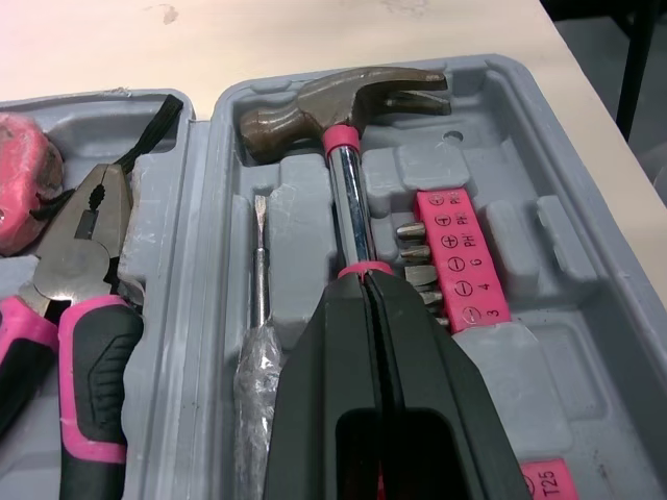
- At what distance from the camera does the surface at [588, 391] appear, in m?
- 0.11 metres
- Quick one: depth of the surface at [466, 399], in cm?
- 6 centimetres
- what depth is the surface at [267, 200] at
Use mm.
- 139 millimetres
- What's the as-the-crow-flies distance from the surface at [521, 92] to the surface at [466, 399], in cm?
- 13 centimetres
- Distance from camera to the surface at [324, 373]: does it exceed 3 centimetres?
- yes
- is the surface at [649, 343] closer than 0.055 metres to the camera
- no
